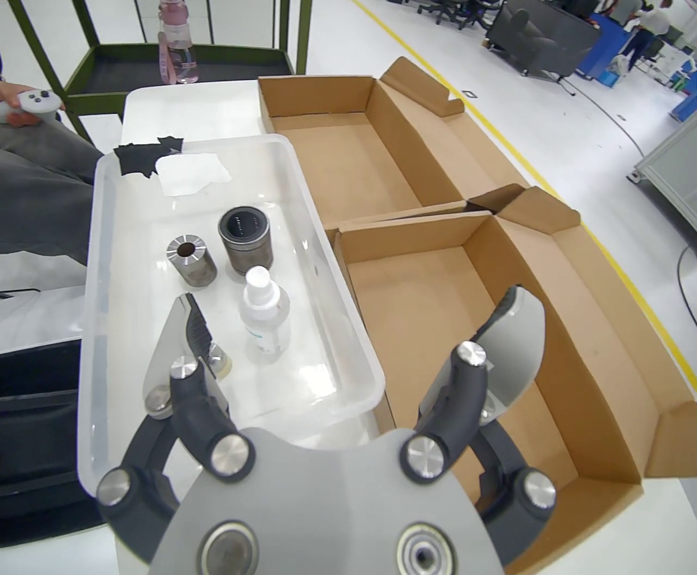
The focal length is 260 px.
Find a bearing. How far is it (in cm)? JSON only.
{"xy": [245, 239], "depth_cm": 25.8}
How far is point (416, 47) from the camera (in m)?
2.405
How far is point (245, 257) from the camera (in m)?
0.274
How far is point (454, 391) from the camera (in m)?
0.075
